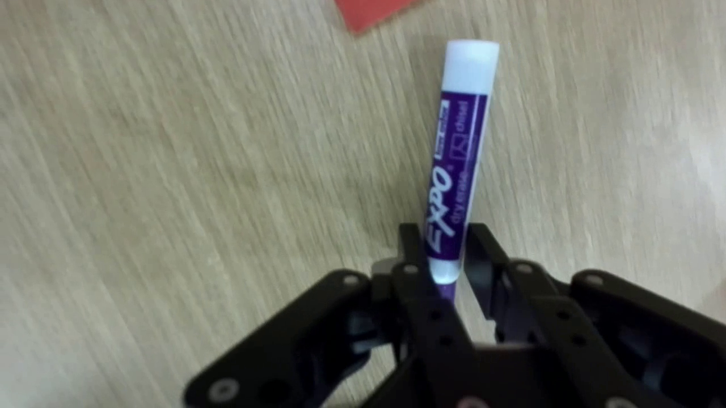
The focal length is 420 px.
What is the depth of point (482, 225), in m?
0.16
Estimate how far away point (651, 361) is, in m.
0.10
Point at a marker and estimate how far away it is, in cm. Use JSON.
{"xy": [472, 54], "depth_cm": 13.7}
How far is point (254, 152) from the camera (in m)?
0.16
